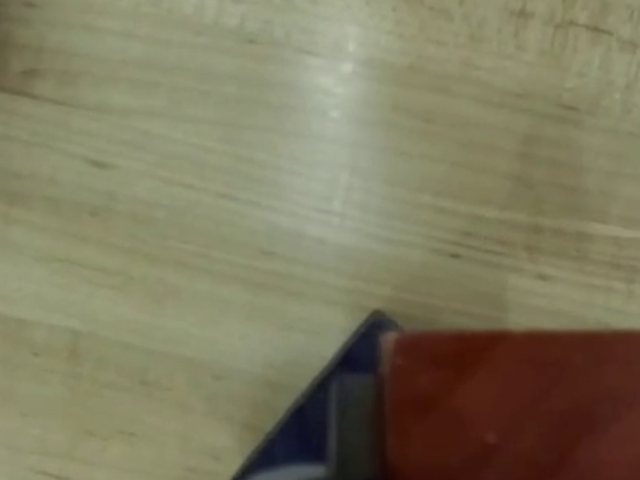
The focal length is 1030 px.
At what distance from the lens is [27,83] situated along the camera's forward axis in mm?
259

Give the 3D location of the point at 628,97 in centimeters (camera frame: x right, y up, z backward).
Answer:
(7.4, 3.4, -24.8)

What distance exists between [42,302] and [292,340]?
63mm

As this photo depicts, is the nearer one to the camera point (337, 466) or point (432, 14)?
point (337, 466)

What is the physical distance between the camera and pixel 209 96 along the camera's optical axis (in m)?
0.256

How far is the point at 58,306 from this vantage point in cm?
25.7

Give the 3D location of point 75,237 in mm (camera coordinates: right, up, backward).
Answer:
(-60, 0, -257)

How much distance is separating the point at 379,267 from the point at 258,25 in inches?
2.57

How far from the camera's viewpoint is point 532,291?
24.8 centimetres

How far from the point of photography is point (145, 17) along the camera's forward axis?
10.13 inches

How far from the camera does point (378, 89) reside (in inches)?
9.93

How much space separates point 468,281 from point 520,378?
0.395ft

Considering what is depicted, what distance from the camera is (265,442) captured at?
0.234 m

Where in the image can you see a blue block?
(305,425)

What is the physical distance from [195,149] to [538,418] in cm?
14.7

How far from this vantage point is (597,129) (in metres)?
0.248

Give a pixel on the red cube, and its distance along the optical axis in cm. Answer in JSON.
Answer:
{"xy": [574, 428], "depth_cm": 12.8}
